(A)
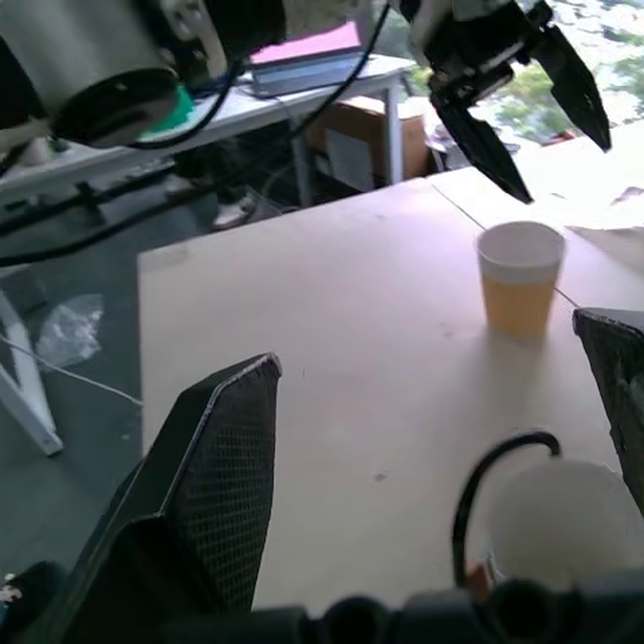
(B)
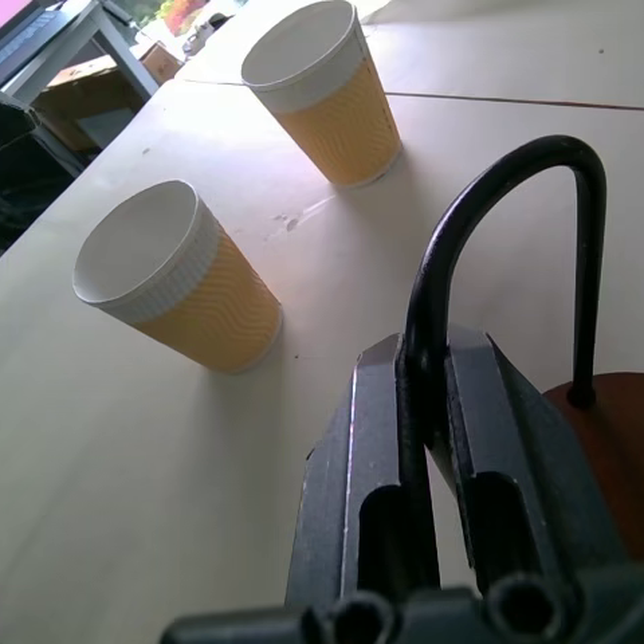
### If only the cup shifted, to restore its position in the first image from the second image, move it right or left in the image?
Right.

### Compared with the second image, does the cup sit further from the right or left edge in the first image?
Left.

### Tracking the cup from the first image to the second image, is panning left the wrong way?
No.

